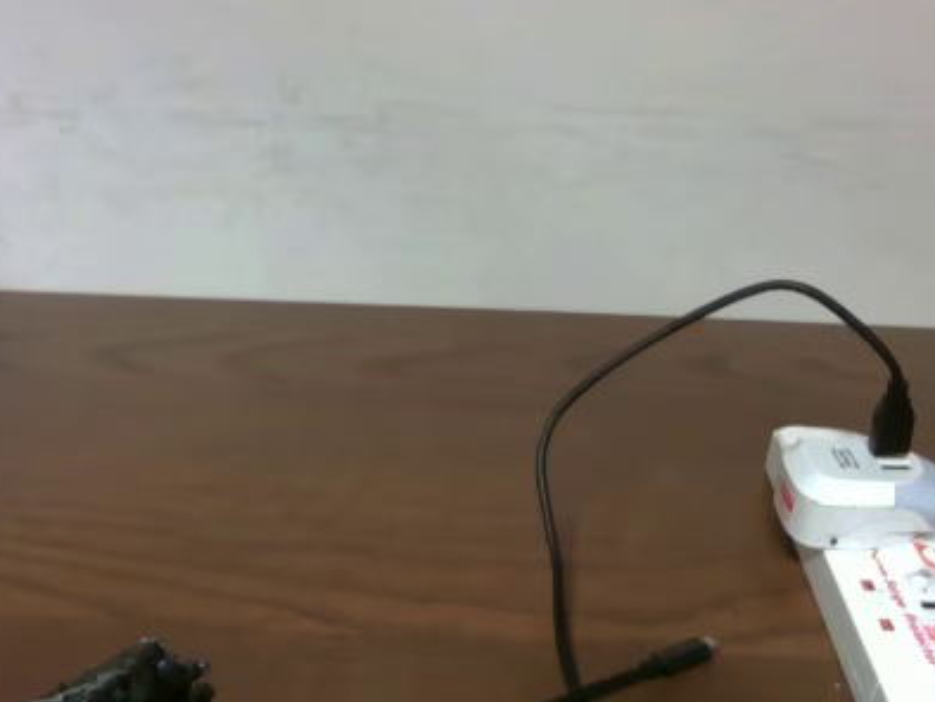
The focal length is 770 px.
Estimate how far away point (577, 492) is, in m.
0.40
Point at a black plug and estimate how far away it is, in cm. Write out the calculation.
Location: (893, 423)
Opposite edges: (887, 455), (900, 378)
Apparent size = √((900 − 887)² + (455 − 378)²) = 78 px
Actual size ≈ 3.4 cm
Distance from the camera = focal length × actual size ÷ apparent size = 770 × 3.4 ÷ 78 = 33.6 cm
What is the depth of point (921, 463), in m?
0.34
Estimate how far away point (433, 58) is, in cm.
52.4
